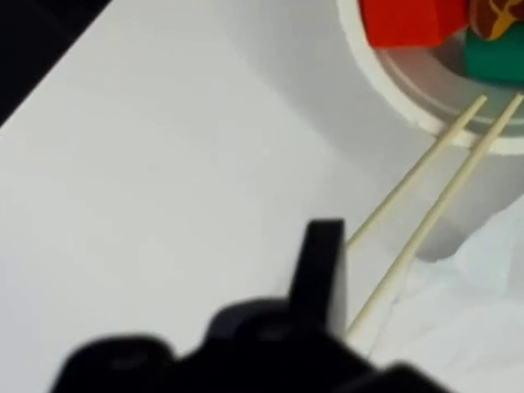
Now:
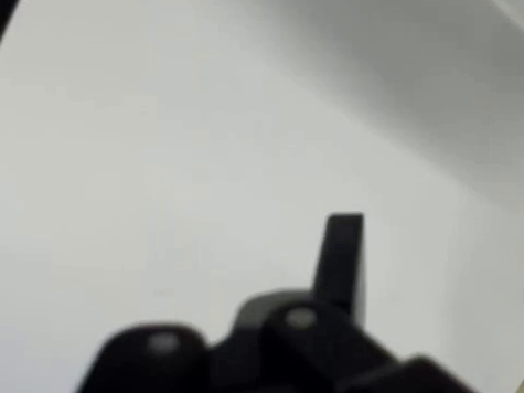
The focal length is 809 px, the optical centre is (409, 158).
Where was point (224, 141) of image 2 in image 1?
[207, 96]
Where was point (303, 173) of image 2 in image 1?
[246, 122]
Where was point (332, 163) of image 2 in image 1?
[263, 120]
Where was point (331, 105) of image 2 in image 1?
[270, 90]
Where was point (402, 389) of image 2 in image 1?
on the gripper
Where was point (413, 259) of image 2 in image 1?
[295, 180]
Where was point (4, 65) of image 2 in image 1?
[96, 30]
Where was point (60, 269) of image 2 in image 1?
[96, 146]
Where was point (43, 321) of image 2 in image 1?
[79, 173]
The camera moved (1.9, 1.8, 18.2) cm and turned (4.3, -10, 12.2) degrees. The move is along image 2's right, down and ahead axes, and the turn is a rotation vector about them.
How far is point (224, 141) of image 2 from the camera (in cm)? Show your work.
Same point in image 1: (207, 96)
Lens distortion: small
With the camera's turn undone = (207, 96) rotated by (-4.3, 10, -12.2) degrees = (349, 185)
Disparity in x = 349 - 224 = 125 px
Pixels from centre = 349 - 409 = -60 px
Depth = (focal length · move right - pixels from centre · move ahead) / disparity = (809 · 1.9 - (-60) · 18.2) / 125 = (1537.1 - (-1092)) / 125 = 2629.1 / 125 = 21.0 cm
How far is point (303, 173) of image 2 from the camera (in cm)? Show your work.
Same point in image 1: (246, 122)
Lens distortion: small
With the camera's turn undone = (246, 122) rotated by (-4.3, 10, -12.2) degrees = (391, 202)
Disparity in x = 391 - 303 = 88 px
Pixels from centre = 391 - 409 = -18 px
Depth = (focal length · move right - pixels from centre · move ahead) / disparity = (809 · 1.9 - (-18) · 18.2) / 88 = (1537.1 - (-327.6)) / 88 = 1864.7 / 88 = 21.2 cm
